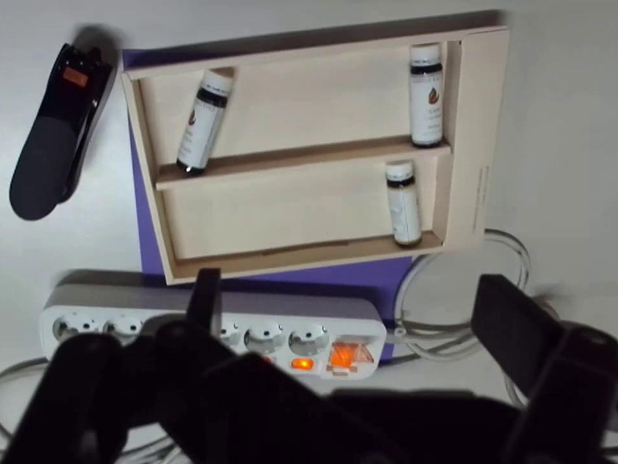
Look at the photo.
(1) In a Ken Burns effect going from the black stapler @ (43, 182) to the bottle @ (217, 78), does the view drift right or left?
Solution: Right.
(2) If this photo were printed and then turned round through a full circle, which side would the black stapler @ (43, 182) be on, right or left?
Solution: Left.
